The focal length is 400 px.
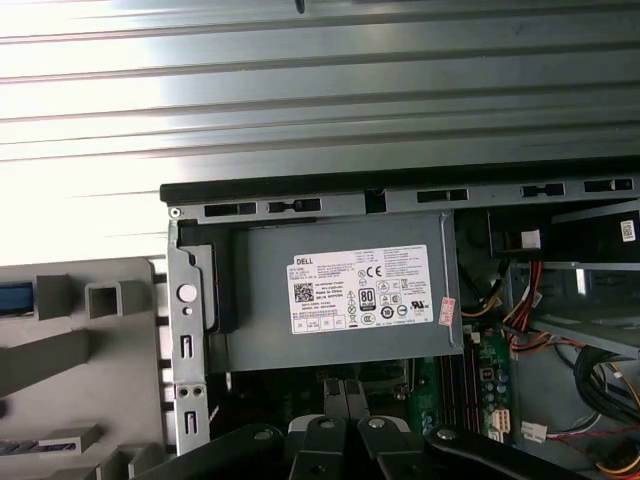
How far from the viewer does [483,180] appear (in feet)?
0.689

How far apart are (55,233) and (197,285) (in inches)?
10.13

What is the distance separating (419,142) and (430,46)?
0.319 ft

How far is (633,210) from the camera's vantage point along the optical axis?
229 mm

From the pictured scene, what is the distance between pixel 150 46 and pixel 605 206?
408mm

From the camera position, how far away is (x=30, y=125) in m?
0.375

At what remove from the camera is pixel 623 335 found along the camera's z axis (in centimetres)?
25.5

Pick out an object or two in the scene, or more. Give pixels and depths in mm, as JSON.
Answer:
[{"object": "disk", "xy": [15, 296], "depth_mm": 310}]

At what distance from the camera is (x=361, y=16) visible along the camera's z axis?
0.386 metres

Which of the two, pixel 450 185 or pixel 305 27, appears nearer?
pixel 450 185

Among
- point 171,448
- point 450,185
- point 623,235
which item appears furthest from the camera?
point 171,448

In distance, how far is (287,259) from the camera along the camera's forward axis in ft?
0.707

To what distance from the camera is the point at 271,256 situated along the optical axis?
215mm

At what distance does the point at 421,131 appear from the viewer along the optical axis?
383mm

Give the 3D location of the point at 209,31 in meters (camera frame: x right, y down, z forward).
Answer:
(-0.108, -0.209, 0.382)

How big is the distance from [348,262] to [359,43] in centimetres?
26.8

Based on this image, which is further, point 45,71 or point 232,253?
point 45,71

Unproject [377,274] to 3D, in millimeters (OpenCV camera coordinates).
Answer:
(31, 16, 217)
